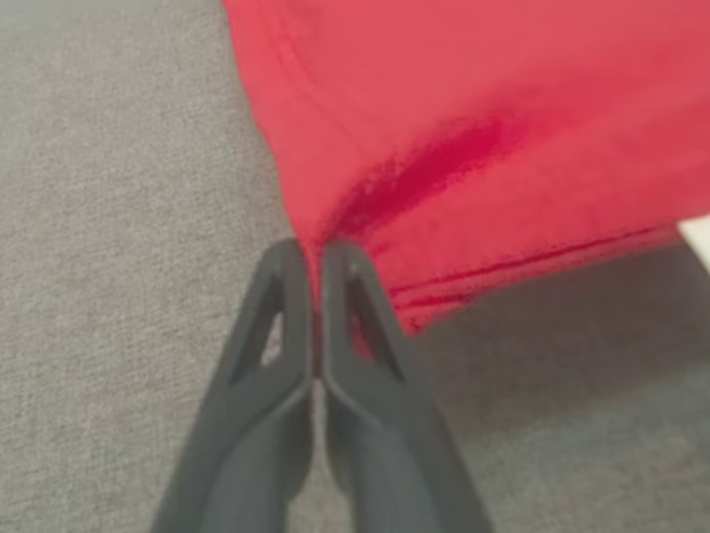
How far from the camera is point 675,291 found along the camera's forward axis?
160mm

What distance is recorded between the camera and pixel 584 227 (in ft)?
0.40

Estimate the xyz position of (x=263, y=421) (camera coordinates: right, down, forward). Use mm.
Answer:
(-9, 15, 75)

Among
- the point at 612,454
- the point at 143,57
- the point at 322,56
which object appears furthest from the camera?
the point at 143,57

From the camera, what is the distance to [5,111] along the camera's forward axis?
0.27 metres

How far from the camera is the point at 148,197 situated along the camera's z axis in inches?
8.39

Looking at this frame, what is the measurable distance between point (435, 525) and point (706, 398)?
99 mm

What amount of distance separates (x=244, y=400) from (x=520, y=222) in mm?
62

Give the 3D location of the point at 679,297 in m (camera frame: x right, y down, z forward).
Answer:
(0.065, 0.006, 0.159)

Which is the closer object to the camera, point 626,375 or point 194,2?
point 626,375

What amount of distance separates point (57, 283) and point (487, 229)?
12.3 centimetres

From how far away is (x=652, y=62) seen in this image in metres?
0.16

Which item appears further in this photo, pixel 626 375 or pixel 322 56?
pixel 322 56

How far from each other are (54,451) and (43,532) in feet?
0.06

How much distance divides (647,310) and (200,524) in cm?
11.8

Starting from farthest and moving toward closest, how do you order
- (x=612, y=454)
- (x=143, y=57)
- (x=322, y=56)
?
(x=143, y=57), (x=322, y=56), (x=612, y=454)

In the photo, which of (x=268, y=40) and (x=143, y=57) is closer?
(x=268, y=40)

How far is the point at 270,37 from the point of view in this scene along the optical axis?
0.21 metres

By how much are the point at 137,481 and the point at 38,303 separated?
0.06 metres

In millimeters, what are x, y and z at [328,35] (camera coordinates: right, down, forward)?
(-7, -62, 205)

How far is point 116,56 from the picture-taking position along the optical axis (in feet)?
0.90

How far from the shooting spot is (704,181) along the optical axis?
0.12 metres

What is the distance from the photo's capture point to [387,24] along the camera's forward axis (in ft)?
0.66
